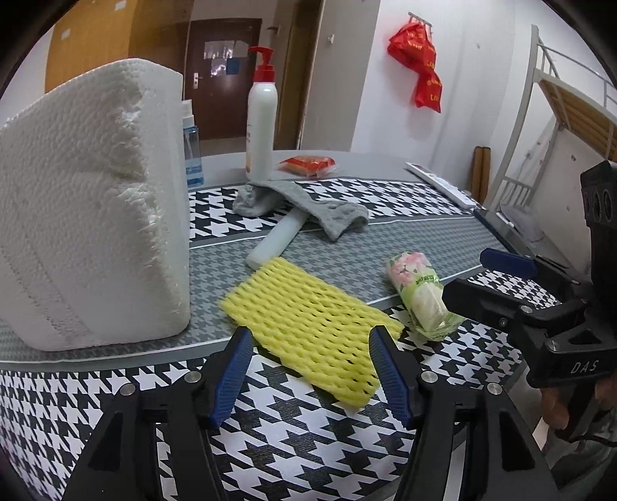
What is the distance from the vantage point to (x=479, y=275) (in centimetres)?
24.0

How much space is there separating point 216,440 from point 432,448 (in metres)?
0.113

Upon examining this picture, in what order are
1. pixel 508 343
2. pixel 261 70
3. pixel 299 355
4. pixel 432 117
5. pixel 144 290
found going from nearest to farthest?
pixel 144 290
pixel 299 355
pixel 508 343
pixel 261 70
pixel 432 117

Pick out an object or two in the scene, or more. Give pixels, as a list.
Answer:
- yellow foam net [309,320]

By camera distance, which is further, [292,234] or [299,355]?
[292,234]

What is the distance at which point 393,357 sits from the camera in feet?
0.294

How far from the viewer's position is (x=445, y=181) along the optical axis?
0.428 meters

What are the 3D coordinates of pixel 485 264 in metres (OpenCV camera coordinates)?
(0.160, -0.004, 0.174)

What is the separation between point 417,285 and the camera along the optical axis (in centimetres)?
16.5

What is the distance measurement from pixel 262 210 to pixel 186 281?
0.131m

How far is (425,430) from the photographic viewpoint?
0.051 metres

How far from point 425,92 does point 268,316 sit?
1.615 metres

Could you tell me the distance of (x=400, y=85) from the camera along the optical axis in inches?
41.37

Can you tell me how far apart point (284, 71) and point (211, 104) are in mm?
1396

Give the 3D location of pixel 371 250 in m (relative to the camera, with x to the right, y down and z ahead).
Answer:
(0.063, -0.018, 0.241)

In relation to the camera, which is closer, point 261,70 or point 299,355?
point 299,355

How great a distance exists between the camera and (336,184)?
351 millimetres

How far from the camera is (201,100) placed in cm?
256.7
